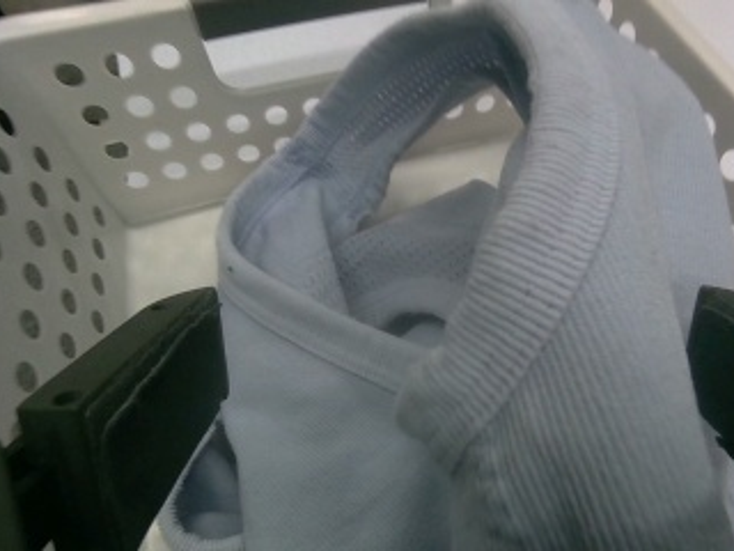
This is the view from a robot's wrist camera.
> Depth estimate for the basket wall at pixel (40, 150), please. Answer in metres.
about 0.166 metres
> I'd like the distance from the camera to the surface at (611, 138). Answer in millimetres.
about 64 millimetres
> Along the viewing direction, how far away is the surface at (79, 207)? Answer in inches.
about 7.1 inches
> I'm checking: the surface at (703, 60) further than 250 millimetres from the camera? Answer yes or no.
no
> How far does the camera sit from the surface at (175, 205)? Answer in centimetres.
about 21.5 centimetres
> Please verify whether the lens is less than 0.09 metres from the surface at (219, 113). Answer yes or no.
no
